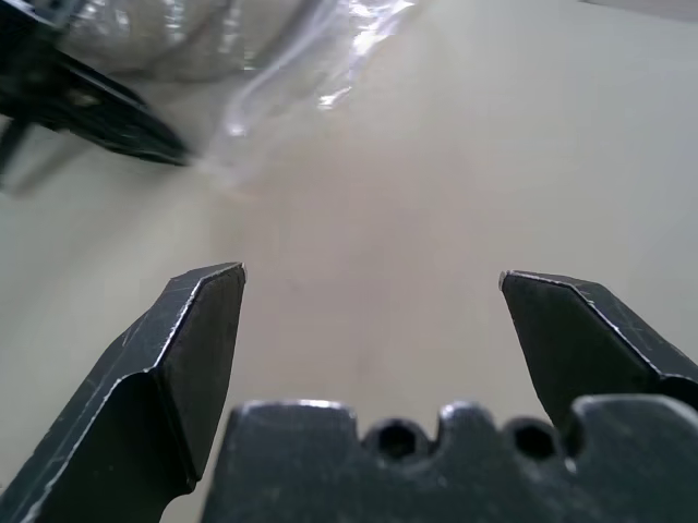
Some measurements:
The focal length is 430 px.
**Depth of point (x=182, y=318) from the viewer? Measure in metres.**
0.067

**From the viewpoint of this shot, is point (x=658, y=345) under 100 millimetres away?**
Yes

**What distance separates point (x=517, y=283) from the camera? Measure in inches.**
3.8

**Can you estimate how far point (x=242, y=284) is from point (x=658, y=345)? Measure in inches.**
3.3

